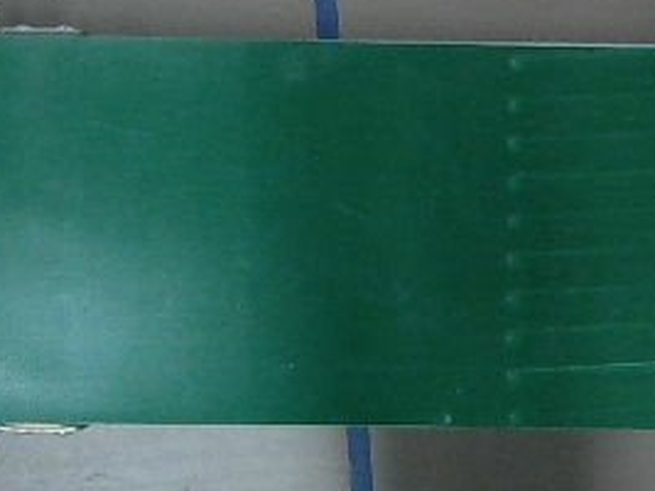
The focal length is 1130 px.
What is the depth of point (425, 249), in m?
0.444
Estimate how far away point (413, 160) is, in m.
0.443
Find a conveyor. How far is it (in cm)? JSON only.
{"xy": [271, 239], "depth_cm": 44.3}
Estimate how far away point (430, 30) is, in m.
0.509
